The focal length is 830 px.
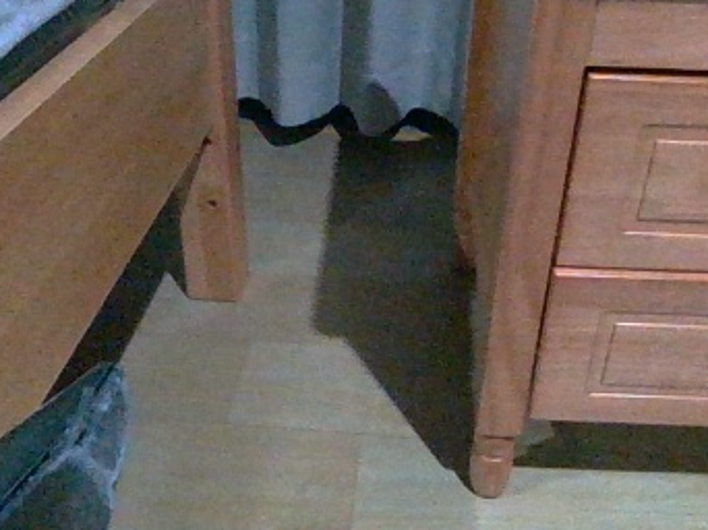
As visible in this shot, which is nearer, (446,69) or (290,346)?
(290,346)

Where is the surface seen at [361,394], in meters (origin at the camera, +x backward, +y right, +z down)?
(-0.811, 0.008, 0.125)

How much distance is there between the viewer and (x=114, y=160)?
0.53 meters

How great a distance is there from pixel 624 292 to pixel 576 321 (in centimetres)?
4.0

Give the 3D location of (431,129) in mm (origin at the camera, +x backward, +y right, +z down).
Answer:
(-1300, 124, -215)

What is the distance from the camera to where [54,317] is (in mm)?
459

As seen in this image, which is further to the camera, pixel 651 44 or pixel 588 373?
pixel 588 373

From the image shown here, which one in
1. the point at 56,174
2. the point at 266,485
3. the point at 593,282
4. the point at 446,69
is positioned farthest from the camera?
the point at 446,69

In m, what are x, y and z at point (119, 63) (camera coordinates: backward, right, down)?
(-0.520, -0.148, -0.128)

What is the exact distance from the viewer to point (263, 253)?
101.5 centimetres

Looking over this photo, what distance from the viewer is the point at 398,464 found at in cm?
73.5

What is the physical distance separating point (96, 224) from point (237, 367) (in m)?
0.36

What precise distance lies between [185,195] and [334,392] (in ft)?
0.82

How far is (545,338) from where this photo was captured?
0.59m

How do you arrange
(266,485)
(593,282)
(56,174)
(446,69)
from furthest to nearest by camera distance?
1. (446,69)
2. (266,485)
3. (593,282)
4. (56,174)

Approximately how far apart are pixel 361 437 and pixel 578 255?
303 millimetres

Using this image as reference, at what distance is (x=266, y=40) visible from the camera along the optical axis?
117.5 centimetres

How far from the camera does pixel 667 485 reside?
70.3 cm

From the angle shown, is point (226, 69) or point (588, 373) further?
point (226, 69)

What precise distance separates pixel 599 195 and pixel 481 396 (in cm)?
19.3

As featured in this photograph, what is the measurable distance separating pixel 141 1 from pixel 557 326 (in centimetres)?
37.1

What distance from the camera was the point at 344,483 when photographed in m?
0.72

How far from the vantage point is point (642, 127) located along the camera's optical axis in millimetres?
495
